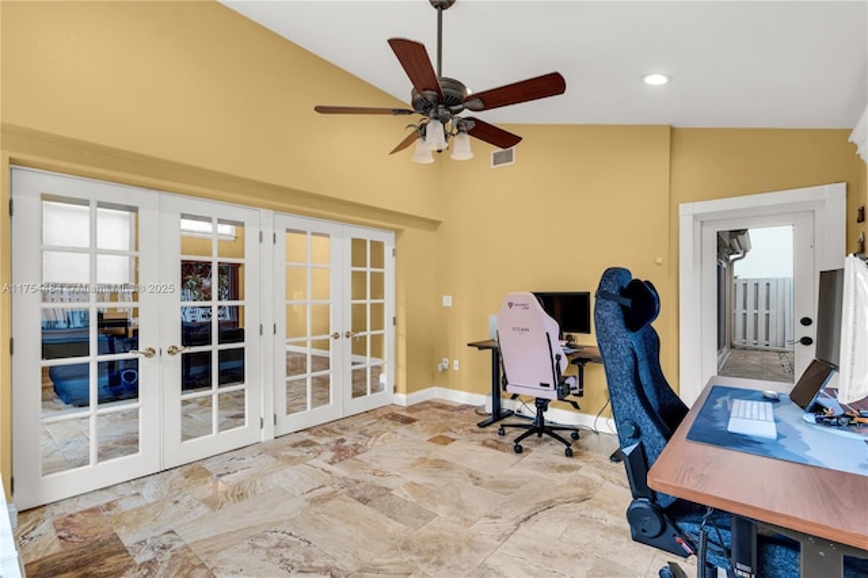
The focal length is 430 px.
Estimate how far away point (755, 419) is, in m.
1.659
